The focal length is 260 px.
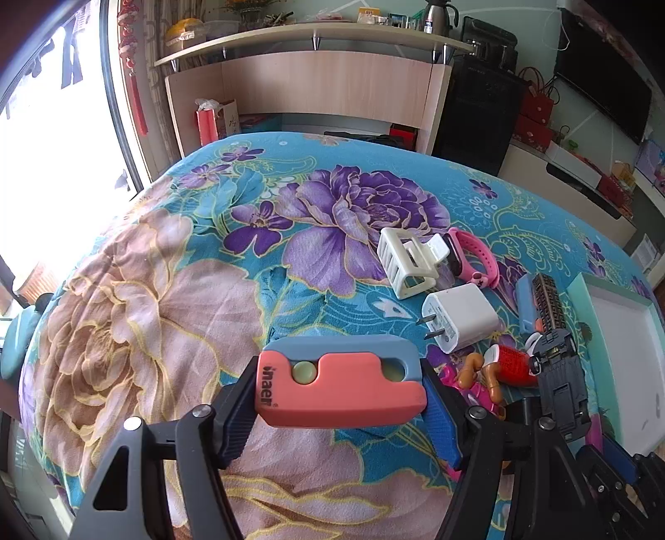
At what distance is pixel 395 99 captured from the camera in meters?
1.021

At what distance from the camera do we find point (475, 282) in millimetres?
196

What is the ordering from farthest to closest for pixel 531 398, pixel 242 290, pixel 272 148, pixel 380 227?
1. pixel 272 148
2. pixel 380 227
3. pixel 242 290
4. pixel 531 398

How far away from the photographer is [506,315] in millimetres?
190

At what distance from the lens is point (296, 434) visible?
0.129 m

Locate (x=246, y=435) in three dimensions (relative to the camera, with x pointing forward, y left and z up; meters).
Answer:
(0.077, 0.032, -0.051)

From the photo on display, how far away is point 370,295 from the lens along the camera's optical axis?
7.56 inches

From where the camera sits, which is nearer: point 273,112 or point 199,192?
point 199,192

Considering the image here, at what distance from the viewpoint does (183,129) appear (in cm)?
93.8

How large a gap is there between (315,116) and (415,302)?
163.8 centimetres

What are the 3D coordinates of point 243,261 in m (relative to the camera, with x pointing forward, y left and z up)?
(0.204, 0.079, 0.027)

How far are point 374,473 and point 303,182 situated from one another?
0.292 metres

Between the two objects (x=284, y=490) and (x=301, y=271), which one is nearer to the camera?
(x=284, y=490)

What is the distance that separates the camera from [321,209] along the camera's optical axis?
249 mm

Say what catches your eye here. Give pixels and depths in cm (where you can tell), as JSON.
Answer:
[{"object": "wooden headboard shelf", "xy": [316, 38]}, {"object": "wall television", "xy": [602, 70]}, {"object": "pink-blue cutter", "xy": [339, 380], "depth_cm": 9.3}, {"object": "floral bedspread", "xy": [167, 290], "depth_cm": 17.6}]

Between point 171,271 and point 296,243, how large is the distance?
116 mm

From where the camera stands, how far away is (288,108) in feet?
3.871

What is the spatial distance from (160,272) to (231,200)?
114mm
